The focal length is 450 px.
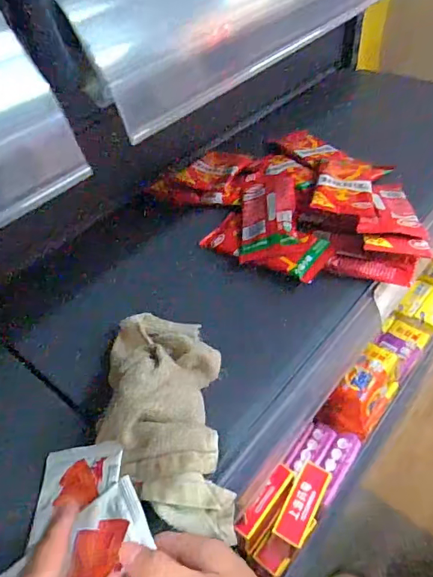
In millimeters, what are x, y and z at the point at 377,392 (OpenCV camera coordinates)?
(244, 158, 688)

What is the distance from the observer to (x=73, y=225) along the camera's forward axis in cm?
55.7

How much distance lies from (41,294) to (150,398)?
0.708 feet

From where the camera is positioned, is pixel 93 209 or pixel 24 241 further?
pixel 93 209

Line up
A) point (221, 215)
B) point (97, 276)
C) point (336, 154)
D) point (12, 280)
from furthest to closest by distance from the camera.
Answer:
point (336, 154) → point (221, 215) → point (97, 276) → point (12, 280)

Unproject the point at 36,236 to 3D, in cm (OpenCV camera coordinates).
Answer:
(-20.9, -6.0, 52.6)

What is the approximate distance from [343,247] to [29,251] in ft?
1.21

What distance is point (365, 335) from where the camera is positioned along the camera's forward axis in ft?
1.69

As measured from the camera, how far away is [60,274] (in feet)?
1.77

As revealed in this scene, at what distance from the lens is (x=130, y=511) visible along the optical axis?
1.089 feet

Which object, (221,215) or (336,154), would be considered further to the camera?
(336,154)

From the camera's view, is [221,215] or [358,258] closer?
[358,258]

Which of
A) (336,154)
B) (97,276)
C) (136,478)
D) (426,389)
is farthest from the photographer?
(426,389)

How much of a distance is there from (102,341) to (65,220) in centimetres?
15.5

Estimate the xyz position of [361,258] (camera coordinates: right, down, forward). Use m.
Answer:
(0.166, -0.034, 0.519)

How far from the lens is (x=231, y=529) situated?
0.37 m

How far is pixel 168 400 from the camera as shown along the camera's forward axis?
381 millimetres

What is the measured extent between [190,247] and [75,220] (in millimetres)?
147

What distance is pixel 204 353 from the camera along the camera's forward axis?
452 millimetres

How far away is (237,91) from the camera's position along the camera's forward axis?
818 mm

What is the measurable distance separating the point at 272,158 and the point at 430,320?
1.334 feet

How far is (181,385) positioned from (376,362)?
40.2 centimetres

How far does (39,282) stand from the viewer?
522 millimetres
